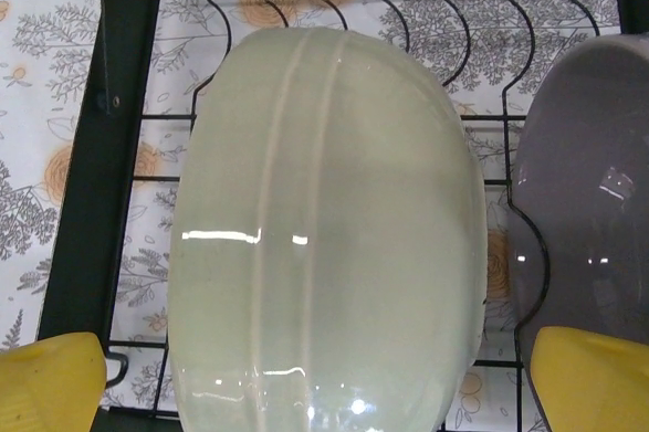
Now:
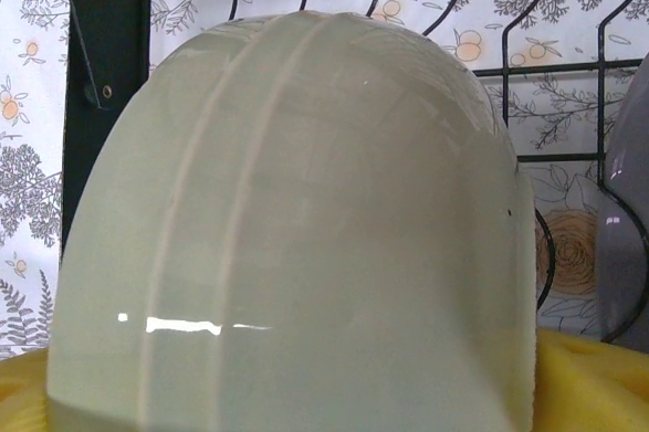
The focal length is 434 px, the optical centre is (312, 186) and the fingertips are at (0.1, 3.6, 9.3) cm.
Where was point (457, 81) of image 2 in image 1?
[434, 84]
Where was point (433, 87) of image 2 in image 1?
[422, 83]
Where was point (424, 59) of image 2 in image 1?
[412, 64]
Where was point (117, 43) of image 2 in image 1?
[127, 66]
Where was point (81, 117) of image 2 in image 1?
[91, 121]
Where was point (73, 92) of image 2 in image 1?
[89, 98]
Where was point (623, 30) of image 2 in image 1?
[517, 100]
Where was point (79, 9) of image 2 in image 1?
[106, 31]
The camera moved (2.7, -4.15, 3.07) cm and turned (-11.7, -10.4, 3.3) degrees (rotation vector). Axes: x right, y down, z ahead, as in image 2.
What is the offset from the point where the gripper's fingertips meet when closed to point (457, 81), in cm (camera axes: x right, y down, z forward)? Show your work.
Match in image 1: (434, 84)
Lens distortion: small
Without the rotation = (434, 84) rotated by (11.7, 10.4, -3.3) degrees = (529, -39)
Shift in y = -39 - 81 = -120 px
Pixels from centre = -39 - 186 = -225 px
Depth = (focal length * move down - pixels from centre * move ahead) / shift = (434 * (-4.15) - (-225) * 3.07) / (-120) = (-1801.1 - (-690.75)) / (-120) = -1110.35 / (-120) = 9.3 cm
Right of the camera = (x - centre x) * depth / focal length = (457 - 312) * 9.3 / 434 = 3.1 cm
Down from the camera = (y - centre y) * depth / focal length = (81 - 186) * 9.3 / 434 = -2.3 cm
From the fingertips = (right, down, depth) - fingertips = (3.1, -2.3, 9.3) - (0.1, 3.6, 9.3) = (3.0, -5.9, 0.0) cm
Would closing now pinch that exact spot? no
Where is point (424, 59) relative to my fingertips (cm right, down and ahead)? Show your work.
Match in image 1: (412, 64)
Lens distortion: small
Without the rotation = (412, 64) rotated by (11.7, 10.4, -3.3) degrees = (502, -60)
Shift in y = -60 - 59 = -119 px
Pixels from centre = -60 - 186 = -246 px
Depth = (focal length * move down - pixels from centre * move ahead) / shift = (434 * (-4.15) - (-246) * 3.07) / (-119) = (-1801.1 - (-755.22)) / (-119) = -1045.88 / (-119) = 8.8 cm
Right of the camera = (x - centre x) * depth / focal length = (424 - 312) * 8.8 / 434 = 2.3 cm
Down from the camera = (y - centre y) * depth / focal length = (59 - 186) * 8.8 / 434 = -2.6 cm
From the fingertips = (right, down, depth) - fingertips = (2.3, -2.6, 8.8) - (0.1, 3.6, 9.3) = (2.2, -6.2, -0.5) cm
Would closing now pinch that exact spot? no
